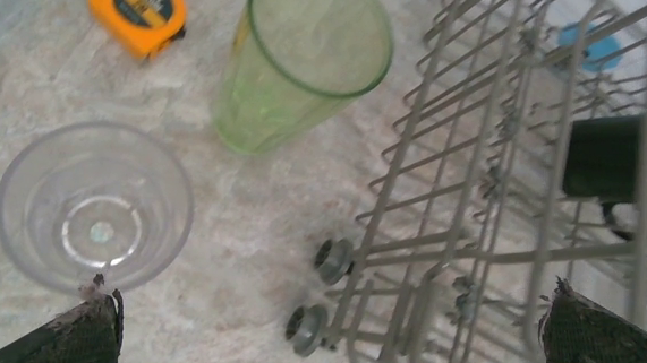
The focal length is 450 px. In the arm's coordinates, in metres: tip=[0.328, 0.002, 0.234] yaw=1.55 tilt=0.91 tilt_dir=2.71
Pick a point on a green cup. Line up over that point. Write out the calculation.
Green cup: pixel (312, 44)
Spot straight below the gripper: (172, 316)
Offset right in the image: about 0.052 m
Offset up in the image: about 0.159 m
Image right, in the arm's axes = (cos(yaw), sin(yaw)) = (cos(1.55), sin(1.55)) = (0.021, 1.000)
Image up, in the arm's axes = (-sin(yaw), cos(yaw)) = (-1.000, 0.021)
Move = offset right * image right + offset up * image up = 0.052 * (0.021, 1.000) + 0.159 * (-1.000, 0.021) = (-0.158, 0.055) m
New position = tip + move = (0.328, 0.002) + (-0.158, 0.055) = (0.170, 0.057) m
Distance to move = sqrt((-0.158)^2 + 0.055^2) = 0.167 m
Lined up to begin with (within 0.02 m)? 0.167 >= 0.02, so no
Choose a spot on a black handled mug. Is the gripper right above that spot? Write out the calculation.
Black handled mug: pixel (602, 163)
Spot straight below the gripper: (172, 316)
Offset right in the image: about 0.330 m
Offset up in the image: about 0.125 m
Image right, in the arm's axes = (cos(yaw), sin(yaw)) = (cos(1.55), sin(1.55)) = (0.021, 1.000)
Image up, in the arm's axes = (-sin(yaw), cos(yaw)) = (-1.000, 0.021)
Move = offset right * image right + offset up * image up = 0.330 * (0.021, 1.000) + 0.125 * (-1.000, 0.021) = (-0.118, 0.333) m
New position = tip + move = (0.328, 0.002) + (-0.118, 0.333) = (0.210, 0.335) m
Distance to move = sqrt((-0.118)^2 + 0.333^2) = 0.353 m
Lined up (within 0.02 m)? 0.353 >= 0.02, so no
